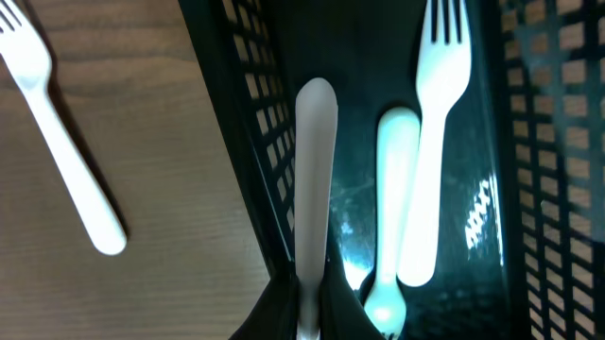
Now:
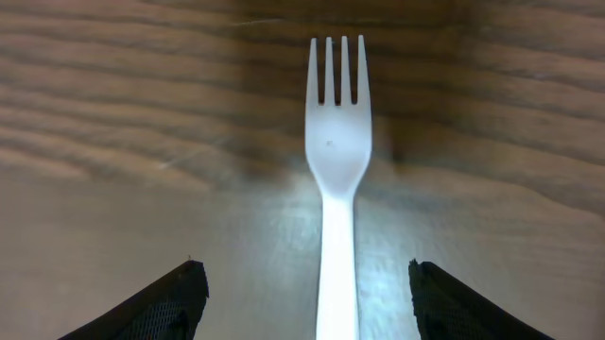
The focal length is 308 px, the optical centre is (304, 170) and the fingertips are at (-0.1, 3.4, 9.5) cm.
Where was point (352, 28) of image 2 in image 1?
out of view
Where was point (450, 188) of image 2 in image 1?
[117, 72]
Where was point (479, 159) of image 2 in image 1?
[125, 45]
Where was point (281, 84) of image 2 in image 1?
out of view
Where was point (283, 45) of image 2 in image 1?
out of view
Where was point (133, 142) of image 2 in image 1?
out of view
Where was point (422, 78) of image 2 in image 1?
out of view
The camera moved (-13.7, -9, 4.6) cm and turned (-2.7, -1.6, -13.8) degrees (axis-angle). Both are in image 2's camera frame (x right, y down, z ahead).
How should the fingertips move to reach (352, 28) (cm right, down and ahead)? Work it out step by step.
In image 1: out of view, so can't triangulate
Depth ≈ 10.8 cm
Right of the camera = (x − centre x) × depth / focal length = (352 − 304) × 10.8 / 308 = 1.7 cm
Down from the camera = (y − centre y) × depth / focal length = (28 − 170) × 10.8 / 308 = -5.0 cm
From the fingertips = (right, down, depth) − fingertips = (1.7, -5.0, 10.8) − (-0.1, 3.4, 9.5) = (1.8, -8.4, 1.3) cm
If I closed now, would that point be between the fingertips? no
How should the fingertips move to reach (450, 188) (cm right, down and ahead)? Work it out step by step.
In image 1: (117, 72)
Lens distortion: small
Without the rotation = (117, 72) rotated by (2.7, 1.6, 13.8) degrees = (155, 16)
Disparity in x = 155 − 450 = -295 px
Pixels from centre = 155 − 304 = -149 px
Depth = (focal length × move right − pixels from centre × move ahead) / disparity = (308 × (-13.7) − (-149) × 4.6) / (-295) = (-4219.6 − (-685.4)) / (-295) = -3534.2 / (-295) = 12.0 cm
Right of the camera = (x − centre x) × depth / focal length = (450 − 304) × 12.0 / 308 = 5.7 cm
Down from the camera = (y − centre y) × depth / focal length = (188 − 170) × 12.0 / 308 = 0.7 cm
From the fingertips = (right, down, depth) − fingertips = (5.7, 0.7, 12.0) − (-0.1, 3.4, 9.5) = (5.8, -2.7, 2.5) cm
If I closed now, would that point be between the fingertips? no
